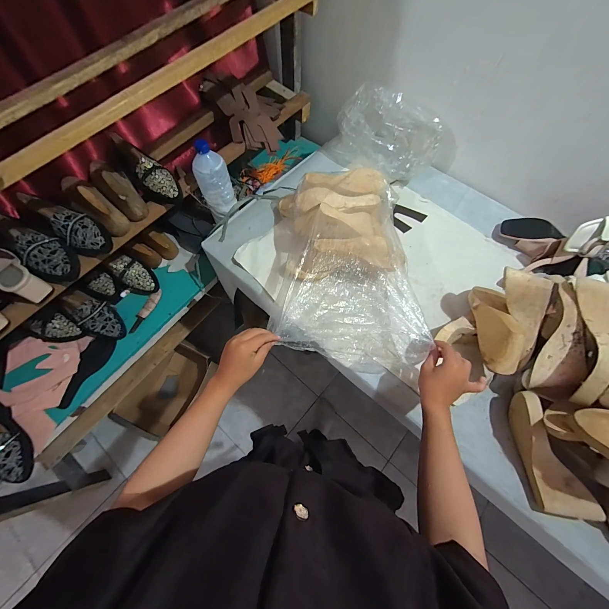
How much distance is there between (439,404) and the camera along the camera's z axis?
455 mm

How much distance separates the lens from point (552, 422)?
488mm

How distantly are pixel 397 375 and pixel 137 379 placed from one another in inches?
41.15

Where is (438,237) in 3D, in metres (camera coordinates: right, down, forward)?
(0.371, -0.187, 0.753)

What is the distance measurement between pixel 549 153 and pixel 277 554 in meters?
0.988

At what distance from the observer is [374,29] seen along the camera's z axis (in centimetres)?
81.6

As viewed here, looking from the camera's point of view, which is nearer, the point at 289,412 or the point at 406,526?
the point at 406,526

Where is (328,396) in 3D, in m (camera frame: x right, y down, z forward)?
(0.118, 0.451, 1.326)

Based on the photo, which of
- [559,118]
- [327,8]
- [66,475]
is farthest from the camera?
[66,475]

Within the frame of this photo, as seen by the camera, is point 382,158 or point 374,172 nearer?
point 374,172

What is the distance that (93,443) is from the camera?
3.997ft

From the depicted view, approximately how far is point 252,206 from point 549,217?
0.811 meters

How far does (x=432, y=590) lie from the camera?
0.217 metres

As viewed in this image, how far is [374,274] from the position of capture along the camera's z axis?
1.810 feet

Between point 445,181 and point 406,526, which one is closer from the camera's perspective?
point 406,526

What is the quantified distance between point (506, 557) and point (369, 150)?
1.782m

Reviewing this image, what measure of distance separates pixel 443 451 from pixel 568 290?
382 mm

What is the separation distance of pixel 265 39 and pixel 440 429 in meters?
1.212

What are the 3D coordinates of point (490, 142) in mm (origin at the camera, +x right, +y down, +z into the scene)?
(505, -439, 737)

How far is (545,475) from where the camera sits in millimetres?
494

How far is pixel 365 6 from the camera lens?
2.559ft

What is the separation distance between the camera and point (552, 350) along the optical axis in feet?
1.673

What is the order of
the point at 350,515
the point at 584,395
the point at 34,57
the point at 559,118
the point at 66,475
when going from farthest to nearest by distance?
1. the point at 66,475
2. the point at 559,118
3. the point at 34,57
4. the point at 584,395
5. the point at 350,515
